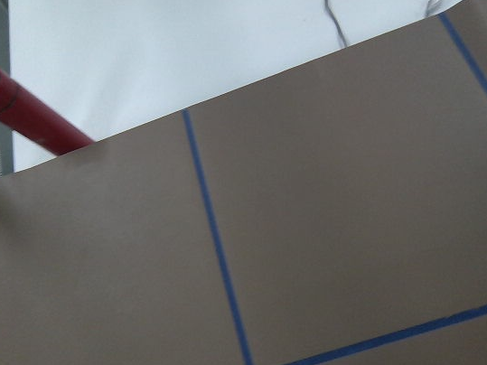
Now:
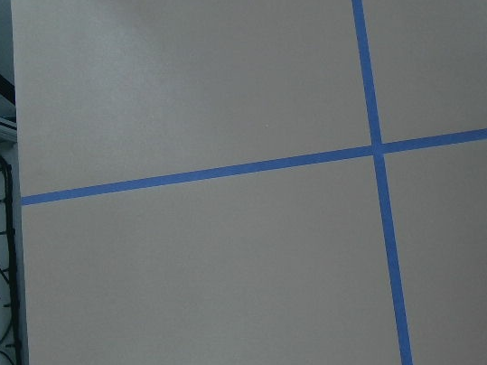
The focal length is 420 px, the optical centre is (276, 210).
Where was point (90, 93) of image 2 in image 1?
[17, 356]
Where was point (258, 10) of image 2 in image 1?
[146, 271]
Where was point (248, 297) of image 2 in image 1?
out of view
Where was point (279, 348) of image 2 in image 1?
out of view
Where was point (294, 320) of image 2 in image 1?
out of view
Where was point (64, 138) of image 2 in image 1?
out of view
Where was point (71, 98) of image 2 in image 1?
[2, 363]
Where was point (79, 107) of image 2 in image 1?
out of view
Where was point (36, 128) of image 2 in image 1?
out of view
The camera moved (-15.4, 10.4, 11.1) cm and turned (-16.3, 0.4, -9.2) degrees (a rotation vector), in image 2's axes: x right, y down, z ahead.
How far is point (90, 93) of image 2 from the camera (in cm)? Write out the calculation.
Same point in image 1: (17, 356)
Lens distortion: small
With the camera's turn undone = (17, 356) rotated by (16.3, -0.4, 9.2) degrees = (14, 191)
Parallax in y = 191 - 93 = 98 px
Pixels from centre = 191 - 210 = -19 px
Depth = (focal length * move down - pixels from centre * move ahead) / parallax = (420 * 10.4 - (-19) * 11.1) / 98 = (4368 - (-210.9)) / 98 = 4578.9 / 98 = 46.7 cm
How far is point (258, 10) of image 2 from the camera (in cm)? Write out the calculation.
Same point in image 1: (146, 271)
Lens distortion: small
With the camera's turn undone = (146, 271) rotated by (16.3, -0.4, 9.2) degrees = (143, 129)
Parallax in y = 129 - 10 = 119 px
Pixels from centre = 129 - 210 = -81 px
Depth = (focal length * move down - pixels from centre * move ahead) / parallax = (420 * 10.4 - (-81) * 11.1) / 119 = (4368 - (-899.1)) / 119 = 5267.1 / 119 = 44.3 cm
